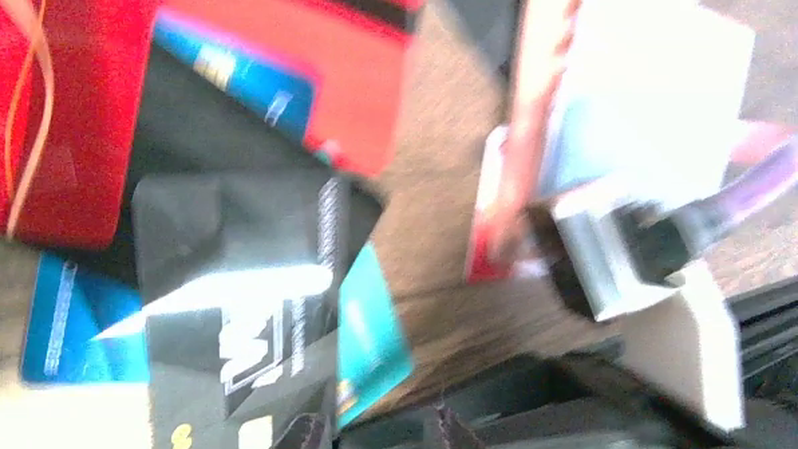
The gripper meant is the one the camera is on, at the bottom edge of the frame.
In the pointing direction, the distance still to close between the jaws and the card holder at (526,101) is eleven centimetres.
The forward distance from the fingertips along the tool axis to the teal card at (370,329) is seven centimetres.
From the hand's current position, the card holder is to the right.
The left/right displacement of the blue card at (68,319) relative to the tool tip is seven centimetres left.
